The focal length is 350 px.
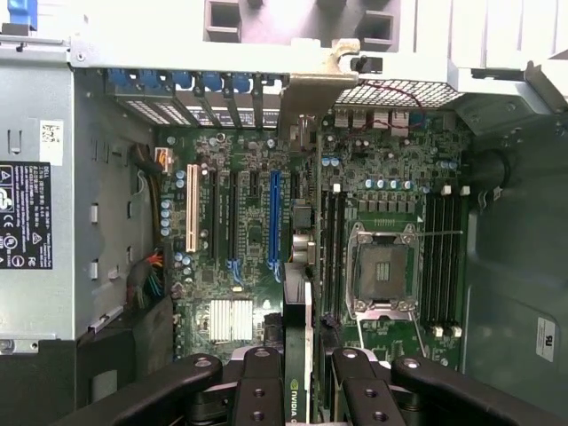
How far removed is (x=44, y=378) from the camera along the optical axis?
0.690ft

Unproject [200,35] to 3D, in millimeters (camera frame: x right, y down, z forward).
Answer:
(-87, -190, 363)

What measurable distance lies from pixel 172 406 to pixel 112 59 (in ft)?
0.629

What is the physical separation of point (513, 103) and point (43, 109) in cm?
30.7

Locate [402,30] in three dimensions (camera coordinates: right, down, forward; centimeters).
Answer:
(13.0, -20.3, 37.8)

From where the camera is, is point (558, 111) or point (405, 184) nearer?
point (558, 111)

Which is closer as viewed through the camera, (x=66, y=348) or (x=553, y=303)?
(x=66, y=348)

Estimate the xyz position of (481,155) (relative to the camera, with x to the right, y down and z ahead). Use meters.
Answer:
(0.198, -0.061, 0.347)

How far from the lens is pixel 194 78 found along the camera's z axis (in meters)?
0.241

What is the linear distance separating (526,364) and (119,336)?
12.55 inches

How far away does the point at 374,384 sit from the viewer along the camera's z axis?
8.6 cm

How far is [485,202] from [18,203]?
385 mm

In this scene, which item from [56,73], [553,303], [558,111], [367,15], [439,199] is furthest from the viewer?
[439,199]

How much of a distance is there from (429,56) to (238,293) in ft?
0.878

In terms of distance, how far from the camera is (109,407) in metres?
0.078

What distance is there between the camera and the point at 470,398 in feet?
0.271

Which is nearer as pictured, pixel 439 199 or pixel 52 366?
pixel 52 366

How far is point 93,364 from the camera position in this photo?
222mm

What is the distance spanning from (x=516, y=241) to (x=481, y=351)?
0.400 ft

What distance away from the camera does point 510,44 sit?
38.4 cm

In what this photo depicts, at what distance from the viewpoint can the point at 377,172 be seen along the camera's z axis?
1.188 feet

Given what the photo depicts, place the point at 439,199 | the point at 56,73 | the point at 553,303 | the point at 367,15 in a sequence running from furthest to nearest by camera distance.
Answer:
1. the point at 439,199
2. the point at 367,15
3. the point at 553,303
4. the point at 56,73

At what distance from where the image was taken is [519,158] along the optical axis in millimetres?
296
